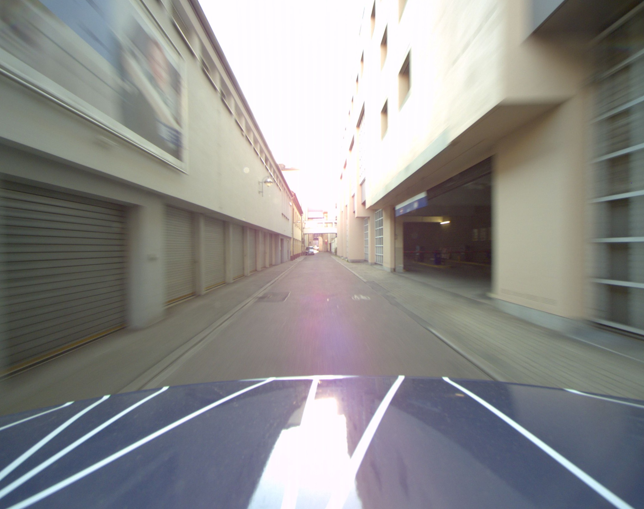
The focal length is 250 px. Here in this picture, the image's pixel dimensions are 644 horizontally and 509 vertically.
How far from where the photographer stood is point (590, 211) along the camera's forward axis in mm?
3867

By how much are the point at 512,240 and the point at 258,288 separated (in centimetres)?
842

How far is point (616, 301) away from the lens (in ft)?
12.1

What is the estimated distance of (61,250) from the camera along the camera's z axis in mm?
3493

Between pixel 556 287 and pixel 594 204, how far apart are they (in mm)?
1336

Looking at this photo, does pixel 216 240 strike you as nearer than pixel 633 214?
No

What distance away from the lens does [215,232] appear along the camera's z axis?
31.5ft

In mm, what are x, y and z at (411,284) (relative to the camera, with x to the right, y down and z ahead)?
(3558, 1176, 10180)

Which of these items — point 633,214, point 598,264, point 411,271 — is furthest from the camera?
point 411,271

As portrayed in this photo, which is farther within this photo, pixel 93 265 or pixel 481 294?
pixel 481 294

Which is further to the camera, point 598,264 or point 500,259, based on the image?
point 500,259

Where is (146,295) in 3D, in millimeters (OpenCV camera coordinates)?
(-3388, 778, 4759)

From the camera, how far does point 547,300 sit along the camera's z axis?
4.24 metres

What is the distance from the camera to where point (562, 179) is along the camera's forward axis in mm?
3963

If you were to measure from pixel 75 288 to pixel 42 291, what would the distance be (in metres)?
0.46

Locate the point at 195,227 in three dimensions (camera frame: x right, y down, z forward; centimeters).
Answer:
(-394, -84, 767)

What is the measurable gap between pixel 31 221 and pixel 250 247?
11348 mm

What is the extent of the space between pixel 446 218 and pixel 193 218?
2177 centimetres

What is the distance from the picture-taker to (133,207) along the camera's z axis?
174 inches

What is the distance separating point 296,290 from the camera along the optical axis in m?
9.88

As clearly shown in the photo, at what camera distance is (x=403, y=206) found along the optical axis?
9983 mm

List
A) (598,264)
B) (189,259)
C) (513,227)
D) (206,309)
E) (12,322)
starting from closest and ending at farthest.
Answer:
(12,322) → (598,264) → (513,227) → (206,309) → (189,259)

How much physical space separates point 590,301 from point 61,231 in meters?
7.86
